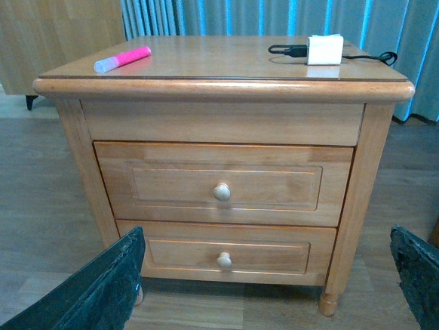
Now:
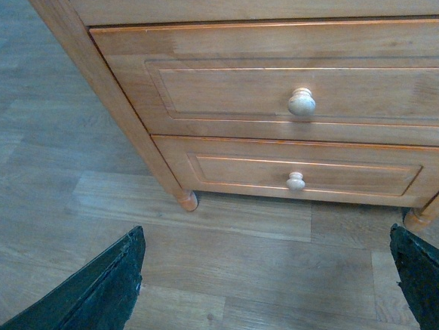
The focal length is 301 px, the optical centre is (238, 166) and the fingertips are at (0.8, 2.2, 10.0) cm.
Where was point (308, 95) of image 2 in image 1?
[225, 187]
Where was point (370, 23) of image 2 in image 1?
[253, 146]
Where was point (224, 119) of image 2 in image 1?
[172, 206]
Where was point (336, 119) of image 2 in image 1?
[245, 206]
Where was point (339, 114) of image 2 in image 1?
[247, 202]
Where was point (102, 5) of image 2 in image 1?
[106, 129]
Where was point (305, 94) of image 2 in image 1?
[223, 186]
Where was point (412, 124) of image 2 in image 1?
[293, 209]
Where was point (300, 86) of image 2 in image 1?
[221, 182]
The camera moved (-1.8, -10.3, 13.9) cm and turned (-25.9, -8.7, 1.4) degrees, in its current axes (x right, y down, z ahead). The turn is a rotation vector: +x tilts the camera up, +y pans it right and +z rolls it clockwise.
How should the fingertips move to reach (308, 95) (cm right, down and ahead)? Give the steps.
Match in image 1: (225, 187)
Lens distortion: small
With the camera's turn undone = (225, 187) rotated by (25.9, 8.7, -1.4) degrees = (271, 44)
Parallax in y = 44 - 95 = -51 px
Pixels from centre = 44 - 166 = -122 px
Depth = (focal length * move down - pixels from centre * move ahead) / parallax = (301 * (-10.3) - (-122) * 13.9) / (-51) = (-3100.3 - (-1695.8)) / (-51) = -1404.5 / (-51) = 27.5 cm
Right of the camera = (x - centre x) * depth / focal length = (308 - 238) * 27.5 / 301 = 6.4 cm
Down from the camera = (y - centre y) * depth / focal length = (95 - 166) * 27.5 / 301 = -6.5 cm
From the fingertips = (right, down, depth) - fingertips = (6.4, -6.5, 27.5) - (0.8, 2.2, 10.0) = (5.6, -8.7, 17.5) cm
Would closing now pinch that exact spot? no
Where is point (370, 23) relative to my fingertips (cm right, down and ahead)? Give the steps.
Match in image 1: (253, 146)
Lens distortion: small
With the camera's turn undone = (253, 146) rotated by (25.9, 8.7, -1.4) degrees = (304, -9)
Parallax in x = 304 - 370 = -66 px
Pixels from centre = 304 - 238 = 66 px
Depth = (focal length * move right - pixels from centre * move ahead) / parallax = (301 * (-1.8) - 66 * 13.9) / (-66) = (-541.8 - 917.4) / (-66) = -1459.2 / (-66) = 22.1 cm
Right of the camera = (x - centre x) * depth / focal length = (370 - 238) * 22.1 / 301 = 9.7 cm
Down from the camera = (y - centre y) * depth / focal length = (23 - 166) * 22.1 / 301 = -10.5 cm
From the fingertips = (right, down, depth) - fingertips = (9.7, -10.5, 22.1) - (0.8, 2.2, 10.0) = (8.9, -12.7, 12.1) cm
Would closing now pinch that exact spot? no
